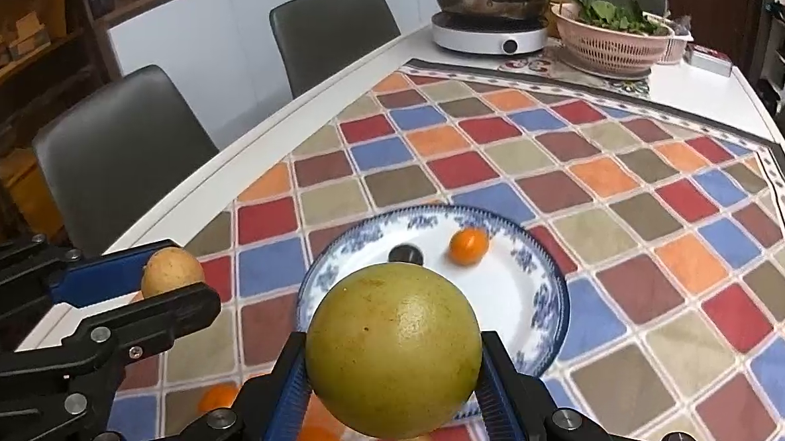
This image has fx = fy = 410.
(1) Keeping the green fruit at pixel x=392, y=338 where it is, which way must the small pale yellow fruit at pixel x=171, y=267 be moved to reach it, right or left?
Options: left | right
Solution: right
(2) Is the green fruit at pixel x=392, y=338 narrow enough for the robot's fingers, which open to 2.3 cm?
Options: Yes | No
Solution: No
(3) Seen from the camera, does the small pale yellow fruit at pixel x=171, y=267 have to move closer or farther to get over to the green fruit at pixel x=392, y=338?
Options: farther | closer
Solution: closer
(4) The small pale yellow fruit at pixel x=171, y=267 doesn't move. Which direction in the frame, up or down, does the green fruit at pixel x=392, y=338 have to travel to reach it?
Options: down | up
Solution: up
